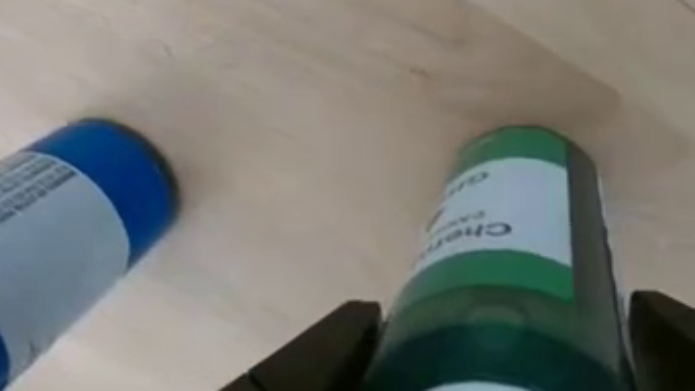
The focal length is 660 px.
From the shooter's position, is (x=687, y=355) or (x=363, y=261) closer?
(x=687, y=355)

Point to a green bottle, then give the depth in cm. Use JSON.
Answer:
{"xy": [508, 273], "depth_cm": 8.4}

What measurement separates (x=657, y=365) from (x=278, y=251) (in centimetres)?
10.3

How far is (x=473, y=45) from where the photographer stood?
13.4cm

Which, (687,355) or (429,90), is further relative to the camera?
(429,90)

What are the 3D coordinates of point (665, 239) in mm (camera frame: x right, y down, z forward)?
(71, 10, 139)

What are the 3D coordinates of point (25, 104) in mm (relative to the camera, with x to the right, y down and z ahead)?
(-76, -22, 172)

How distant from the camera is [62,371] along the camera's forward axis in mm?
214

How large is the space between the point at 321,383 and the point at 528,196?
49 mm

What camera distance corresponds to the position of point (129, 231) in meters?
0.15

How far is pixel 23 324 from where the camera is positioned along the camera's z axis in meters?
0.12

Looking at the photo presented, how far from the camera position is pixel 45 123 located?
0.17m

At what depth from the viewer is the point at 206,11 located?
5.80 inches

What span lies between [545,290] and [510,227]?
0.02 m

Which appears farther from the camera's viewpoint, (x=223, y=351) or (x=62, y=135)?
(x=223, y=351)

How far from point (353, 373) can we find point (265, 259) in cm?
9.5

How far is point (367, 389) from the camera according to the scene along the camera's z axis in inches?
3.11

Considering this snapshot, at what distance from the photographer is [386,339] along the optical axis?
0.08 meters
